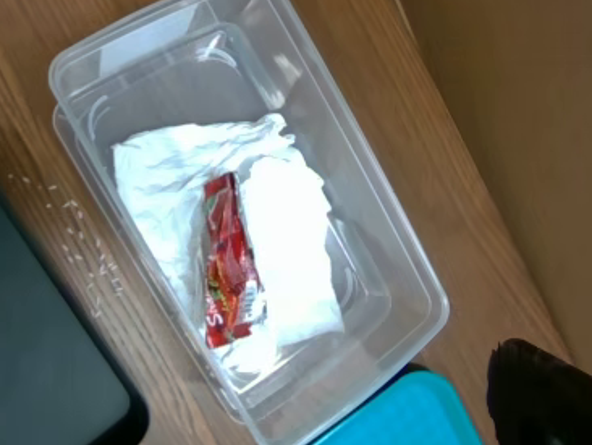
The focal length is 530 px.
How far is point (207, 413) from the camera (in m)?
0.45
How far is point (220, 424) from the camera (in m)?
0.45
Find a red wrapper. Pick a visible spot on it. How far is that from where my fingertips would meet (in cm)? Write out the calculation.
Where the fingertips would meet: pixel (237, 361), depth ≈ 9.5 cm
Red wrapper: pixel (233, 280), depth ≈ 41.5 cm
Ahead = object depth - fingertip depth = 41.5 - 9.5 = 32.0 cm
Right of the fingertips ≈ -0.6 cm
Down from the fingertips ≈ 4.9 cm
Straight-line distance = sqrt(ahead^2 + right^2 + down^2) = sqrt(32.0^2 + (-0.6)^2 + 4.9^2) = 32.4 cm
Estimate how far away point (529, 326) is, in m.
0.57
